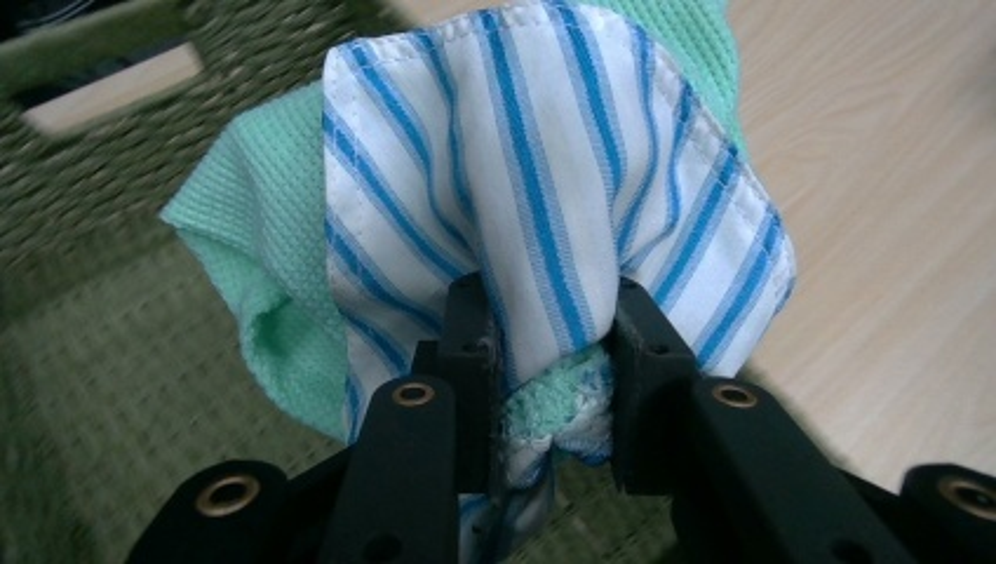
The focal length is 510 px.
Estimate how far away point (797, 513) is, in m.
0.050
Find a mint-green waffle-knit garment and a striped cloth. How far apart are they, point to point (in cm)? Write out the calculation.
Mint-green waffle-knit garment: at (243, 212), depth ≈ 12.8 cm
Striped cloth: at (534, 163), depth ≈ 8.6 cm
Gap in the image plane ≈ 7.1 cm
Depth gap = 12.8 - 8.6 = 4.2 cm
Total distance = sqrt(gap in the image plane^2 + depth gap^2) = sqrt(7.1^2 + 4.2^2) = 8.2 cm
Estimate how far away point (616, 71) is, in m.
0.089
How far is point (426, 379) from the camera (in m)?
0.074
